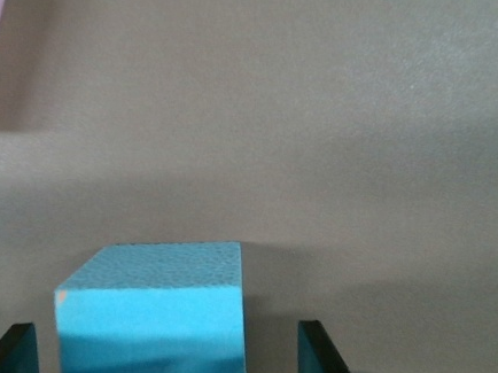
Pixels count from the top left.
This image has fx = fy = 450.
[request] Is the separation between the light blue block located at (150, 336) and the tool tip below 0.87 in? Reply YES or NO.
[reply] NO
